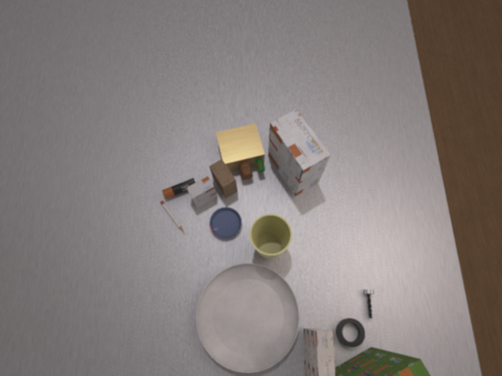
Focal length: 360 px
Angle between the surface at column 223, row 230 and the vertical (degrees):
89 degrees
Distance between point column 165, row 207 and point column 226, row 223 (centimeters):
13.2 cm
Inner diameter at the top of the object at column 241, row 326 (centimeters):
18.4 cm
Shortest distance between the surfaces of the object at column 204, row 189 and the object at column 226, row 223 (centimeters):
2.8 cm
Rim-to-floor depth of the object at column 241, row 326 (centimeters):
2.3 cm
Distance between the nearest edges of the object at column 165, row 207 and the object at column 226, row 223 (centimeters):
5.2 cm
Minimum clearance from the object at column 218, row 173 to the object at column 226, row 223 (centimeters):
2.2 cm
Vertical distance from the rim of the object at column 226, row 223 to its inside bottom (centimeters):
1.0 cm
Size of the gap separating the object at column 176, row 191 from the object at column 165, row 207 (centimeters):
0.6 cm
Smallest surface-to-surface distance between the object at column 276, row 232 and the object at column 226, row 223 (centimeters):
3.8 cm
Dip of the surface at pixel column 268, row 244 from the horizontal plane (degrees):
0 degrees
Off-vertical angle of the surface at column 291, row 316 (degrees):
56 degrees
